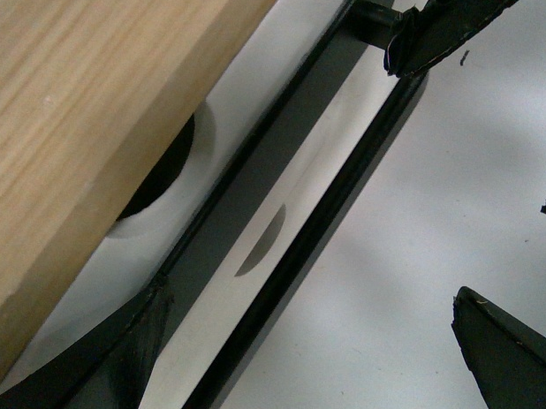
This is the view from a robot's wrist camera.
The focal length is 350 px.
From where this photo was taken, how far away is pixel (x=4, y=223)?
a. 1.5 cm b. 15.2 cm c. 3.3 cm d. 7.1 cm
d
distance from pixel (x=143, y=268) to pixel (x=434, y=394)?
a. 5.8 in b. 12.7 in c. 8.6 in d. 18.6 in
c
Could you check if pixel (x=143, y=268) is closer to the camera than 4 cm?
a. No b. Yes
a
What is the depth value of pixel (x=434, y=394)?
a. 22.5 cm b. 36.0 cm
a
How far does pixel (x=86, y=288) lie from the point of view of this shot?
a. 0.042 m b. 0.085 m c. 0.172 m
b
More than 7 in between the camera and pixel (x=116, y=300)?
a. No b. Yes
a
